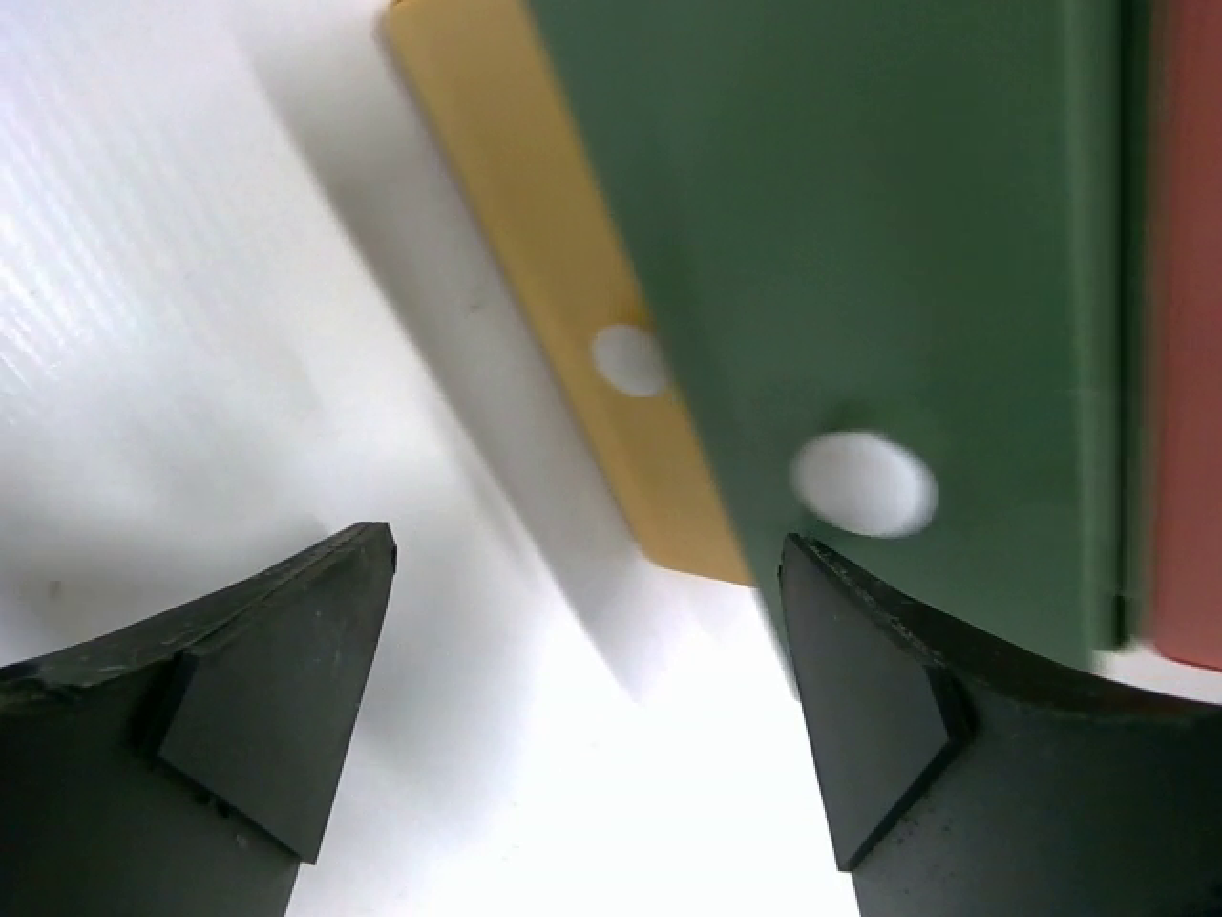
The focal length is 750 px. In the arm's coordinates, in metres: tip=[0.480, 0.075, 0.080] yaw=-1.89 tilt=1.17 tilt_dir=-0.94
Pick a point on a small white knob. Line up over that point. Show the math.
Small white knob: at (854, 478)
Where the gripper would land: (380, 524)
Offset right in the picture ≈ 0.023 m
Offset up in the picture ≈ 0.015 m
Picture right, in the arm's axes = (cos(yaw), sin(yaw)) = (cos(-1.89), sin(-1.89)) = (-0.314, -0.949)
Picture up, in the arm's axes = (-sin(yaw), cos(yaw)) = (0.949, -0.314)
Move = offset right * picture right + offset up * picture up = 0.023 * (-0.314, -0.949) + 0.015 * (0.949, -0.314) = (0.007, -0.027) m
New position = tip + move = (0.480, 0.075) + (0.007, -0.027) = (0.487, 0.048) m
Distance to move = sqrt(0.007^2 + (-0.027)^2) = 0.028 m
Lined up before moving (within 0.02 m)? 0.028 >= 0.02, so no
